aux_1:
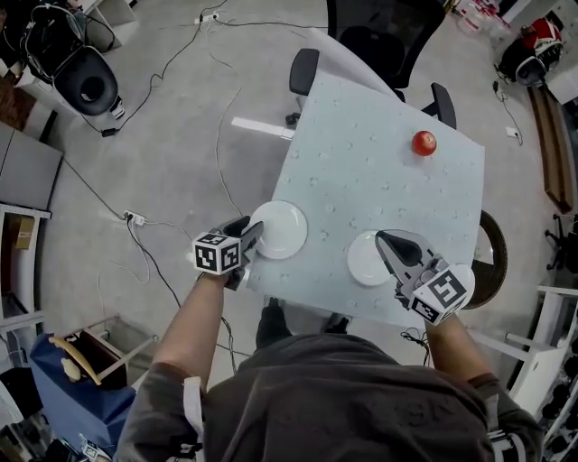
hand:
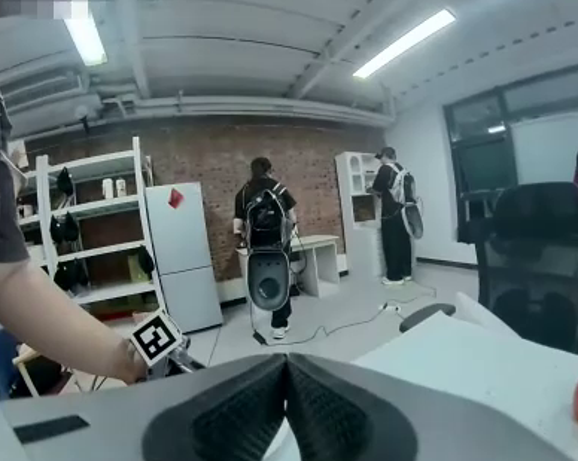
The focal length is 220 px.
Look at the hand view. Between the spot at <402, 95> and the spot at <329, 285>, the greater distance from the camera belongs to the spot at <402, 95>.
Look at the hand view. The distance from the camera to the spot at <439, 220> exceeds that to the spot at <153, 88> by 0.91 m.
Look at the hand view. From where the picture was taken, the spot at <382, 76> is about 2.78 m away.
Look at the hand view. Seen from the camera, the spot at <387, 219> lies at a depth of 2.79 m.
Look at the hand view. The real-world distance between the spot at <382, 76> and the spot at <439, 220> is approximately 2.35 m.
